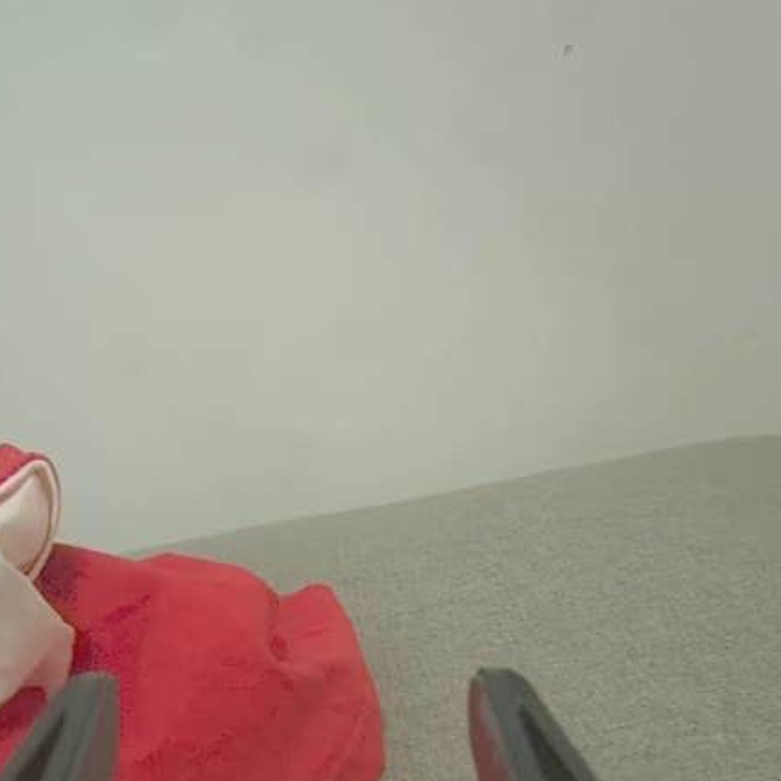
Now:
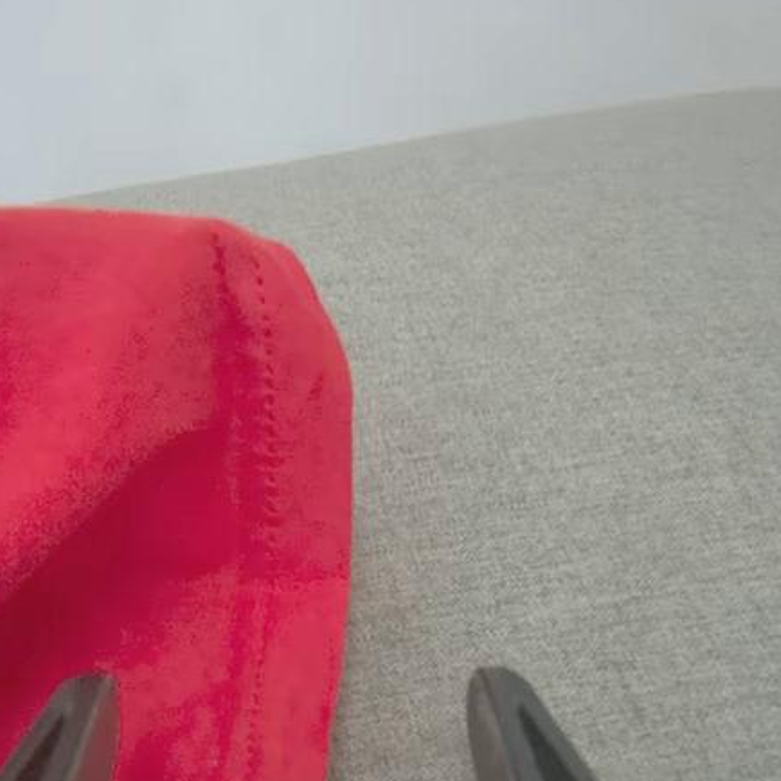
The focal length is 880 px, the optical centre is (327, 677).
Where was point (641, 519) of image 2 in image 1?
[664, 761]
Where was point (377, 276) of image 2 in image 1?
[474, 598]
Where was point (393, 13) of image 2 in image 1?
[466, 390]
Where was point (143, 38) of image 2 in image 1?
[282, 414]
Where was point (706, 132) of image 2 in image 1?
[704, 482]
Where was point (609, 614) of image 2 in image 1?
out of view
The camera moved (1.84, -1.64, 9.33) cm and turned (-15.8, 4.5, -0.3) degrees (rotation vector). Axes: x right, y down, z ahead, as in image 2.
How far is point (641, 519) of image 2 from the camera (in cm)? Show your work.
In image 1: (664, 761)
Lens distortion: small
With the camera's turn undone = (664, 761) rotated by (15.8, -4.5, 0.3) degrees = (590, 519)
Parallax in x = 590 - 641 = -51 px
Pixels from centre = 590 - 327 = 263 px
Depth = (focal length * move right - pixels from centre * move ahead) / parallax = (880 * 1.84 - 263 * 9.33) / (-51) = (1619.2 - 2453.79) / (-51) = -834.59 / (-51) = 16.4 cm
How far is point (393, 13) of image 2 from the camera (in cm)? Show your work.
In image 1: (466, 390)
Lens distortion: too large to triangulate
Depth by eye ~ 43.6 cm
